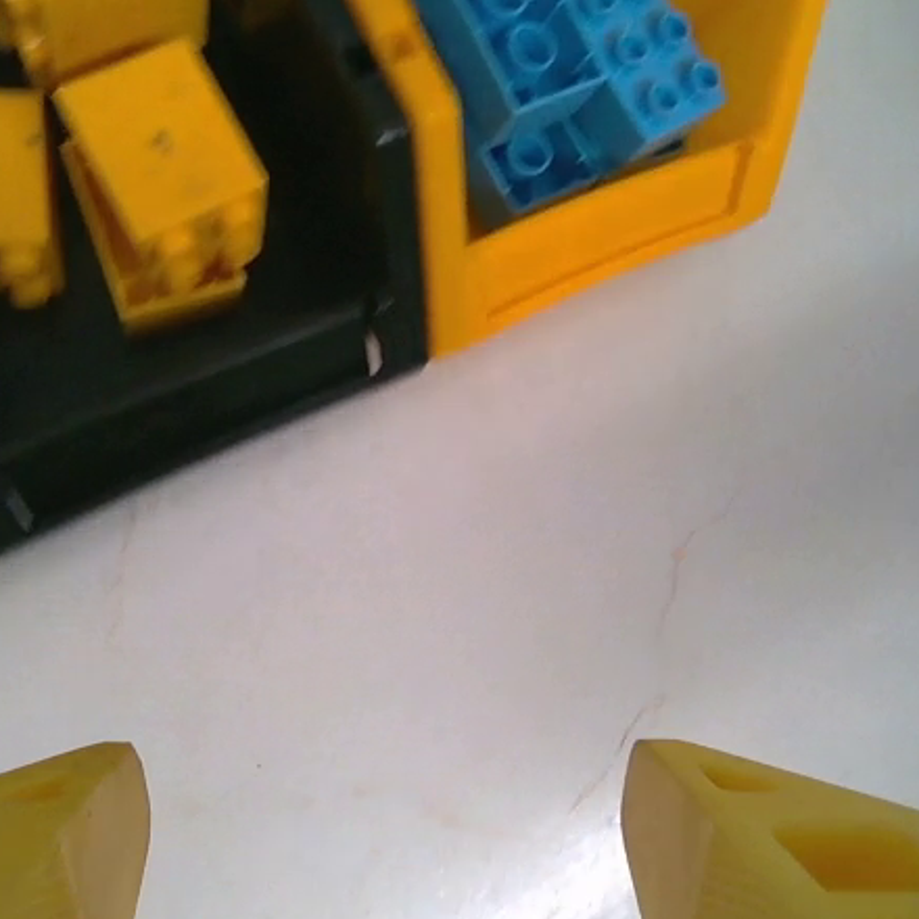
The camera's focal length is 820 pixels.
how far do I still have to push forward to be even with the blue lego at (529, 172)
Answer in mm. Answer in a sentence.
Along the gripper's pointing direction, the blue lego at (529, 172) lies ahead of the fingertips by 178 mm.

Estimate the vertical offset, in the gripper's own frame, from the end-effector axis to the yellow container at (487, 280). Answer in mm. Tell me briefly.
Go 27 mm up.

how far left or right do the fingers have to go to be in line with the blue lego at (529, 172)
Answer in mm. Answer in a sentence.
The side offset from the fingertips to the blue lego at (529, 172) works out to 42 mm to the right.

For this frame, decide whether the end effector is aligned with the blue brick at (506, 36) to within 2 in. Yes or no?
no

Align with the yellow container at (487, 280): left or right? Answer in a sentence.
From the hand's current position, the yellow container at (487, 280) is to the right.

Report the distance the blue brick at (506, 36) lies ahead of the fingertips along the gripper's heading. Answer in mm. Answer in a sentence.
The remaining forward travel before the fingers are even with the blue brick at (506, 36) is 171 mm.

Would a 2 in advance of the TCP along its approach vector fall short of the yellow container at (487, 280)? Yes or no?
yes

